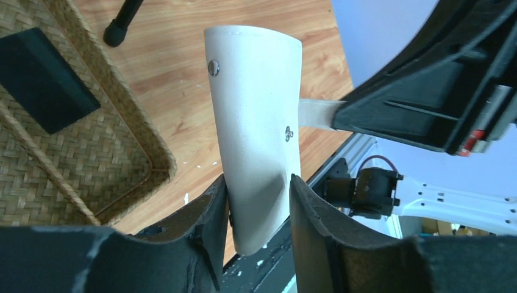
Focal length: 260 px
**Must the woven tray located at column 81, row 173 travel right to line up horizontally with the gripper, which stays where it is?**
Yes

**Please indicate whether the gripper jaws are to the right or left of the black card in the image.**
right

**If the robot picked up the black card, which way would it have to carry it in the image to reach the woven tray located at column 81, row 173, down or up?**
down

